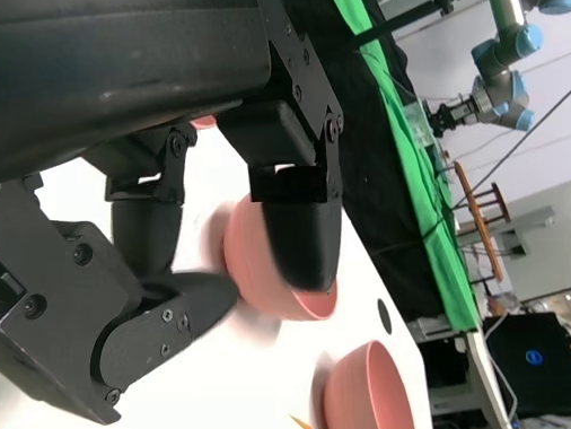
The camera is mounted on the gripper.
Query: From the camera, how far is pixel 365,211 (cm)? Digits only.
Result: 107.5
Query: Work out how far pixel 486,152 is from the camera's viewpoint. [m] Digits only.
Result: 2.160
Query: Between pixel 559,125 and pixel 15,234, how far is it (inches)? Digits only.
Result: 100.3
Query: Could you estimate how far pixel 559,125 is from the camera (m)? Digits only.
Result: 2.170
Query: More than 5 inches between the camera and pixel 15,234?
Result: Nope
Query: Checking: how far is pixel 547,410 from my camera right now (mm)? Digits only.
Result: 1449
